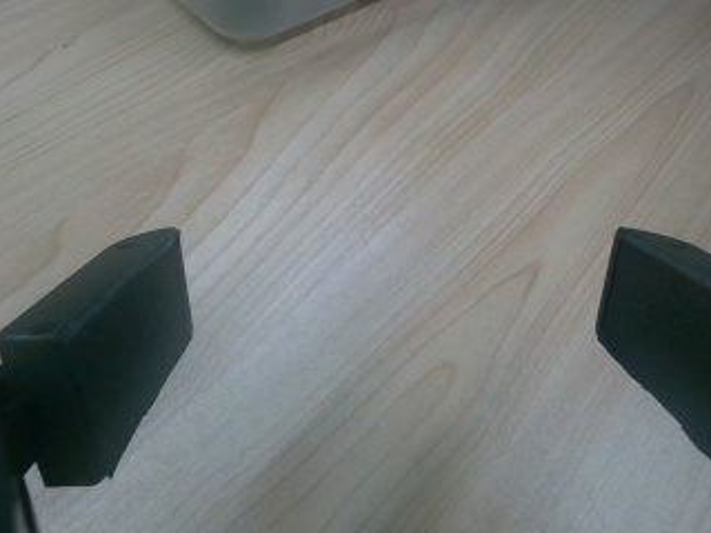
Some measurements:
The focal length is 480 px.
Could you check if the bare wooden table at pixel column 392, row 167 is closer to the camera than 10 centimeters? No.
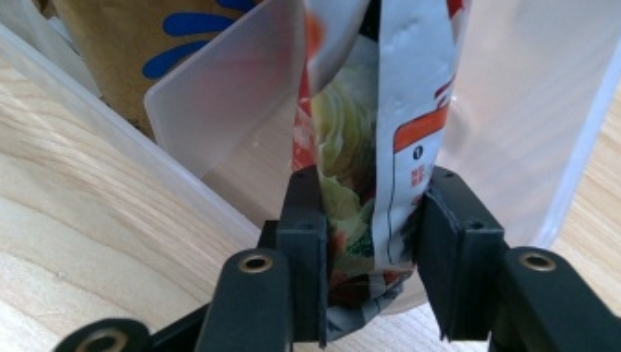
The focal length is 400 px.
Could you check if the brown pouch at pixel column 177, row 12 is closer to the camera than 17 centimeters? Yes.
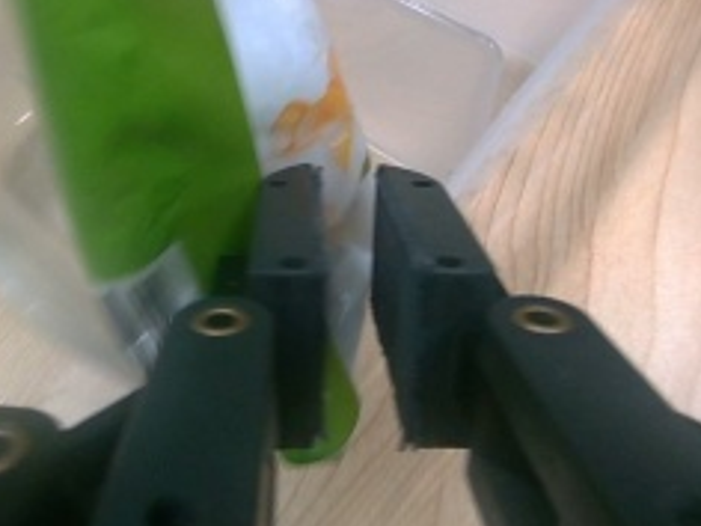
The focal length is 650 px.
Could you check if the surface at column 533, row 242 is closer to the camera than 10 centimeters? No.
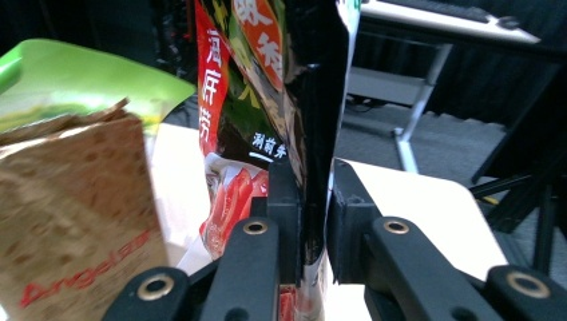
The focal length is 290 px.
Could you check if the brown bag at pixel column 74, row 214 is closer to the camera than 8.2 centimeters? No.
